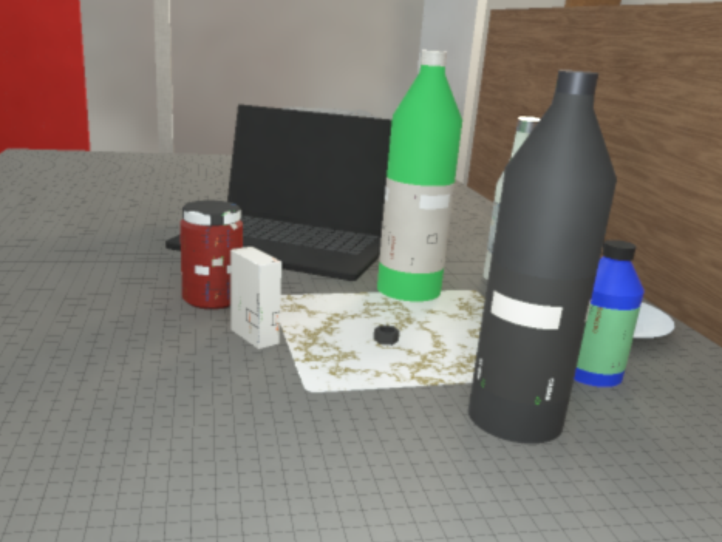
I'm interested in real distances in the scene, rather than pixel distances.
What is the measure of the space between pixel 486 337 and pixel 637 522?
0.186 metres

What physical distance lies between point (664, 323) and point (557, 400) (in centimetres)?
34.3

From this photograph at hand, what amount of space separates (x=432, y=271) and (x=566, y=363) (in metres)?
0.335

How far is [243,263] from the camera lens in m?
0.738

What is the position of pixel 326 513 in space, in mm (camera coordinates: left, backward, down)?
(25, -497, 179)

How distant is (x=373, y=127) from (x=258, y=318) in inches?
20.64

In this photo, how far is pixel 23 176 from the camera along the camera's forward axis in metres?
1.434

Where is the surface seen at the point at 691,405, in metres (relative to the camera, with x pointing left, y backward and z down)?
(-0.332, -0.702, 0.136)

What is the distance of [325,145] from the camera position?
3.851 ft

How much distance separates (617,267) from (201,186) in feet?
3.251

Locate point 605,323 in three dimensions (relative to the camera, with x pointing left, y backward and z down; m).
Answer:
(-0.245, -0.700, 0.053)

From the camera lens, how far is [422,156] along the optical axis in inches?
33.45

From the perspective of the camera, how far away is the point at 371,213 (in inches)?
45.64

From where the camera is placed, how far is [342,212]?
46.17 inches

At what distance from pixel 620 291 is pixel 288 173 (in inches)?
26.02

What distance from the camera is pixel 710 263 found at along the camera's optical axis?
1.063 metres

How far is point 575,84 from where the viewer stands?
538 mm

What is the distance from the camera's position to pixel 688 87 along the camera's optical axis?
1.117 meters
